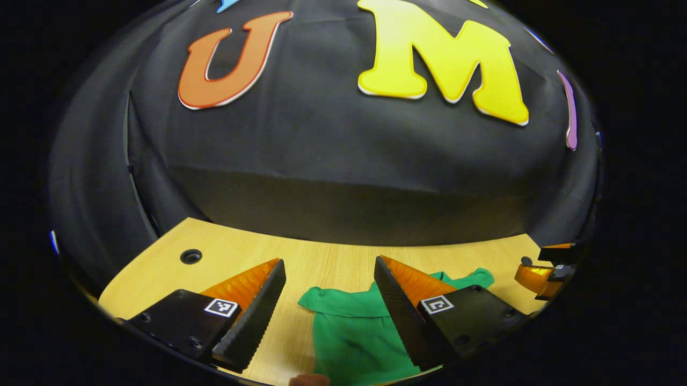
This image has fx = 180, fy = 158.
| pixel (x=221, y=287) distance from lens | 2.9 inches |
| depth of pixel (x=472, y=288) | 2.5 inches |
| depth to pixel (x=395, y=266) | 4.7 inches |
| depth reading for pixel (x=413, y=275) | 4.1 inches |
| pixel (x=378, y=299) camera distance | 9.6 inches |
| pixel (x=404, y=293) depth estimate | 3.3 inches |
| lens-to-pixel (x=241, y=290) distance | 3.0 inches |
